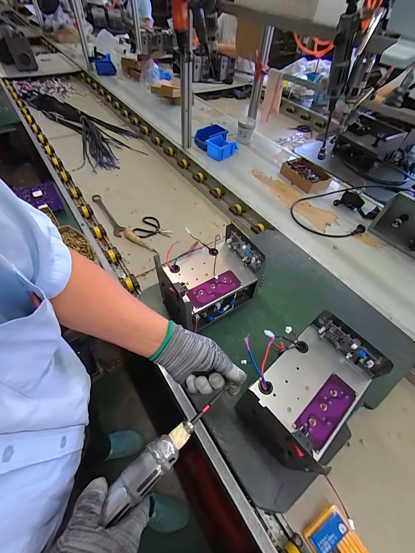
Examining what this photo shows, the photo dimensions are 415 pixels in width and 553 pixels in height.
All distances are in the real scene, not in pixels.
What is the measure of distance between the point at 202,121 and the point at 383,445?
181.8 centimetres

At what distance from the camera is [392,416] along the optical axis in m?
0.634

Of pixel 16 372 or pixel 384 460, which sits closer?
pixel 16 372

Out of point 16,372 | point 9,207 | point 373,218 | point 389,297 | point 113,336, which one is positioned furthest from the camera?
point 373,218

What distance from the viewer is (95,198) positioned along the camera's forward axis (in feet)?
3.557

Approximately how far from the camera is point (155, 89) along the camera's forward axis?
1.651 metres

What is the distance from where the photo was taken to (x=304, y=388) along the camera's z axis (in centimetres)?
45.7

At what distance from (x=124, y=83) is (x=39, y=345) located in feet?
7.930

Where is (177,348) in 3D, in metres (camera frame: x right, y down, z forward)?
(-0.047, 0.111, 0.372)

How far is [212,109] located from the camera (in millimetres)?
1754

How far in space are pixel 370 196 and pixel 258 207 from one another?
0.496m

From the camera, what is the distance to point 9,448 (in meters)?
0.212

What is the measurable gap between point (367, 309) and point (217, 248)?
0.492m

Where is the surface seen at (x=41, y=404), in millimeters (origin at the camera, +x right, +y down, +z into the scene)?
(-163, 125, 236)

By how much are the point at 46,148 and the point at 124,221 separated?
669mm

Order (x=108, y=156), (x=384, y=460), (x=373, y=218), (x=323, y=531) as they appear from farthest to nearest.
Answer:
(x=108, y=156) → (x=373, y=218) → (x=384, y=460) → (x=323, y=531)

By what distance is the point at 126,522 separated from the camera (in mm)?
275

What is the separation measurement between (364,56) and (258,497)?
0.958m

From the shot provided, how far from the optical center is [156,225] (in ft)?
3.356

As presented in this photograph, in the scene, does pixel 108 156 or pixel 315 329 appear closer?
pixel 315 329

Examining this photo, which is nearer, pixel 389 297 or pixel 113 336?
pixel 113 336

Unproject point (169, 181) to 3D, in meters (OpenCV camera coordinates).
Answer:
(-0.194, -0.493, 1.247)

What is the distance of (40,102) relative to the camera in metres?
1.752
